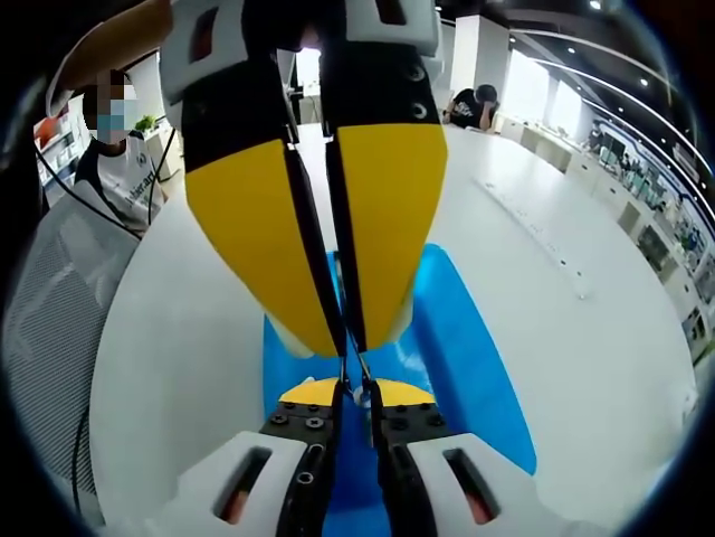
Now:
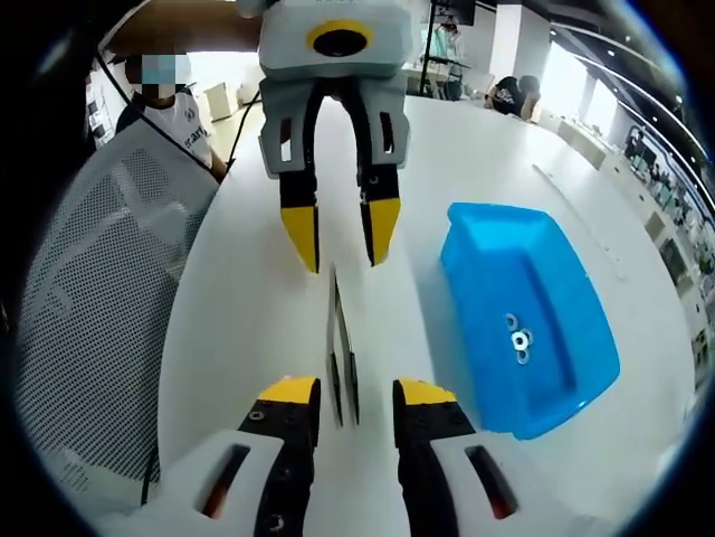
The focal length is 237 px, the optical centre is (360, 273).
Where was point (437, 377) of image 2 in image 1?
hidden
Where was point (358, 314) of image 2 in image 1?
[202, 378]
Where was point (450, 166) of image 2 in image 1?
hidden
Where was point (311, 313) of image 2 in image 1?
[171, 373]
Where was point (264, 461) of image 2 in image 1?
on the gripper
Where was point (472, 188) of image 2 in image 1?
hidden
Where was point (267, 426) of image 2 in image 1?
on the gripper
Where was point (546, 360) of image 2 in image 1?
hidden
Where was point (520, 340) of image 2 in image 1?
hidden
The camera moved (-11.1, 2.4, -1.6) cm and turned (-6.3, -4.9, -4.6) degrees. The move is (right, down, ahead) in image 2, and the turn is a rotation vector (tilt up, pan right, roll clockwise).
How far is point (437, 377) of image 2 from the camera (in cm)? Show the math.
Same point in image 1: hidden, so can't triangulate
Depth by eye ≈ 14.3 cm
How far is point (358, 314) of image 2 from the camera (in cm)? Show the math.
Same point in image 1: (202, 378)
Lens distortion: too large to triangulate
Depth by eye ≈ 17.0 cm
